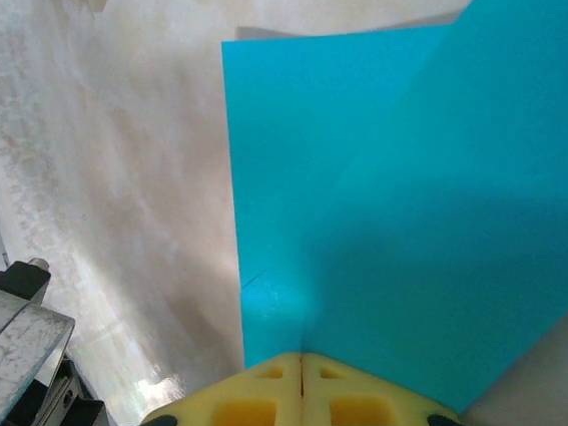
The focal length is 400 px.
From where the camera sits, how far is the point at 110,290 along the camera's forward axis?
0.207m

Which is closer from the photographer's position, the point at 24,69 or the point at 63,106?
the point at 63,106

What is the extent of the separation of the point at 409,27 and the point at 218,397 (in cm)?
6.7

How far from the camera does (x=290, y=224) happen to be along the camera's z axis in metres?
0.082

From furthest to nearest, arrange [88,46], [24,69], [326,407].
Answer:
[24,69]
[88,46]
[326,407]

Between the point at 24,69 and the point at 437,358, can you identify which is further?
the point at 24,69

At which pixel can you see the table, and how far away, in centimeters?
(118, 180), 15.5 centimeters

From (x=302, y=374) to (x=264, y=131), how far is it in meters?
0.049

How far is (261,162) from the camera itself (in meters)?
0.083

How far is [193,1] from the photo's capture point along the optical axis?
0.294 ft

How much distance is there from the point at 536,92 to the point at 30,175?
0.326 m

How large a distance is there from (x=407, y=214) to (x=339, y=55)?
0.089ft

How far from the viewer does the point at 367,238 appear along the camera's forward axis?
0.070 meters

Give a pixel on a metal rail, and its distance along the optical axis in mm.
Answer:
[18,341], 72 mm

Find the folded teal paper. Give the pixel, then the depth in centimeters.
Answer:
(429, 231), 6.1 centimeters

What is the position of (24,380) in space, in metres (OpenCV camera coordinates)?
(-0.044, 0.029, 0.068)

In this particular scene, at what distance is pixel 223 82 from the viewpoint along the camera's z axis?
0.083 meters

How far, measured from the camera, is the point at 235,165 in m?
0.090

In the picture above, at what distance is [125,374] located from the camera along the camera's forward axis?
23.2 centimetres

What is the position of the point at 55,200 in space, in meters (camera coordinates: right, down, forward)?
(-0.143, -0.007, 0.251)
